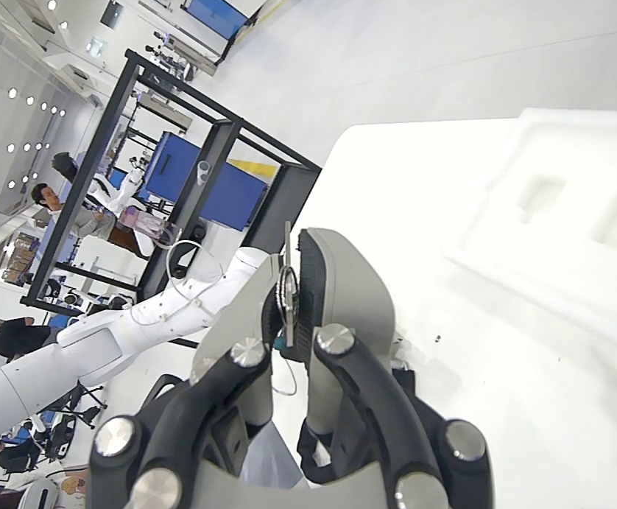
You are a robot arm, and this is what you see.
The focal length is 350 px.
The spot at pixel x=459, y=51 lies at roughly 1.51 m from the camera.
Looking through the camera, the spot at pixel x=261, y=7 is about 4.88 m away.
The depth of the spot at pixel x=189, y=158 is 2.04 m.
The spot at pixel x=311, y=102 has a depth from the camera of 2.53 m.
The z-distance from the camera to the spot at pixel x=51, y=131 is 5.33 m.
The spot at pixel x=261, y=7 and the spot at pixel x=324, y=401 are 6.02 m apart.
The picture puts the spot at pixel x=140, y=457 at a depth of 0.07 m.
